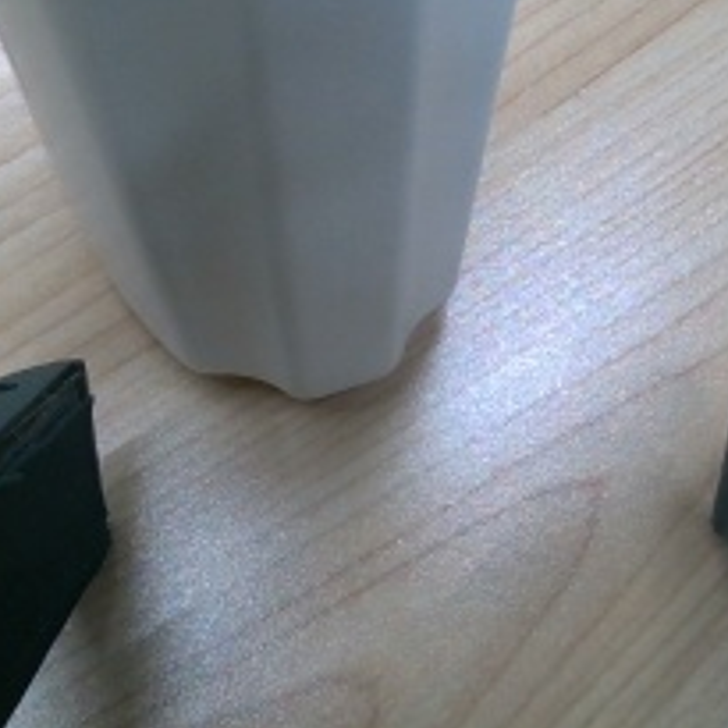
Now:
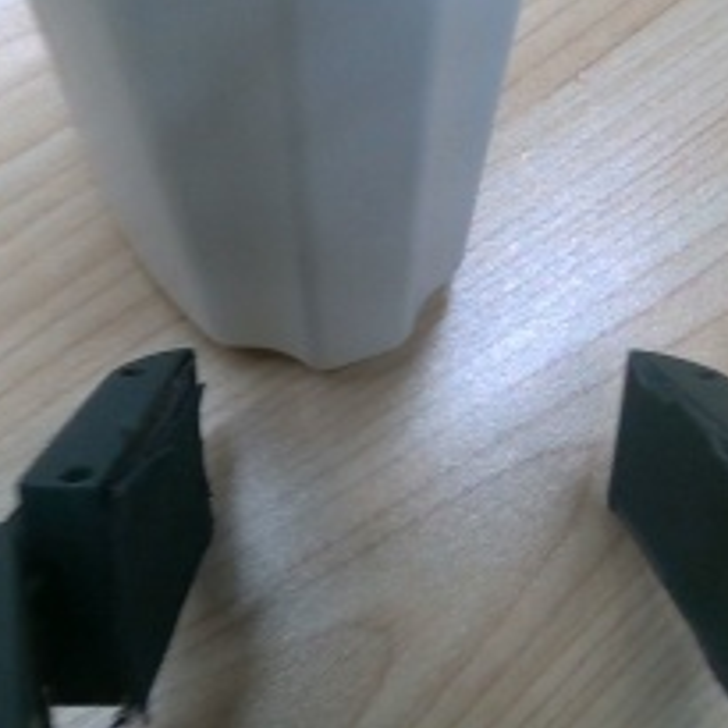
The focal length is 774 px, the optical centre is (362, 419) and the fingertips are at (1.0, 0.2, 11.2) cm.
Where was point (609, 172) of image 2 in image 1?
[612, 191]
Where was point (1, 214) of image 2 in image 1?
out of view
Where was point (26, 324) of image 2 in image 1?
out of view
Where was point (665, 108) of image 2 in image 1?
[671, 125]
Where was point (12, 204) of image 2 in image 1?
out of view
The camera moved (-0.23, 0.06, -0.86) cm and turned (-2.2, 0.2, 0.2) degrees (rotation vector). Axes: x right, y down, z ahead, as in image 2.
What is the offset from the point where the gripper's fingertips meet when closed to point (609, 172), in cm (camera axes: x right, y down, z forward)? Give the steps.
Match in image 1: (612, 191)
Lens distortion: small
Without the rotation = (612, 191) rotated by (2.2, -0.2, -0.2) degrees = (611, 158)
Shift in y = 158 - 172 = -14 px
Pixels from centre = 158 - 419 = -261 px
Depth = (focal length × move down - pixels from centre × move ahead) / shift = (774 × 0.06 - (-261) × (-0.86)) / (-14) = (46.44 - 224.46) / (-14) = -178.02 / (-14) = 12.7 cm
Right of the camera = (x - centre x) × depth / focal length = (609 - 362) × 12.7 / 774 = 4.1 cm
Down from the camera = (y - centre y) × depth / focal length = (172 - 419) × 12.7 / 774 = -4.1 cm
Offset = (right, down, depth) - fingertips = (4.1, -4.1, 12.7) - (1.0, 0.2, 11.2) = (3.1, -4.3, 1.5) cm
Between the fingers? no
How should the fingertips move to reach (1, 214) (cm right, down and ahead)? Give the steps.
Match in image 1: out of view, so can't triangulate
Estimated depth ≈ 12.7 cm
Right of the camera = (x - centre x) × depth / focal length = (1 - 362) × 12.7 / 774 = -5.9 cm
Down from the camera = (y - centre y) × depth / focal length = (214 - 419) × 12.7 / 774 = -3.4 cm
Offset = (right, down, depth) - fingertips = (-5.9, -3.4, 12.7) - (1.0, 0.2, 11.2) = (-6.9, -3.6, 1.5) cm
Between the fingers? no
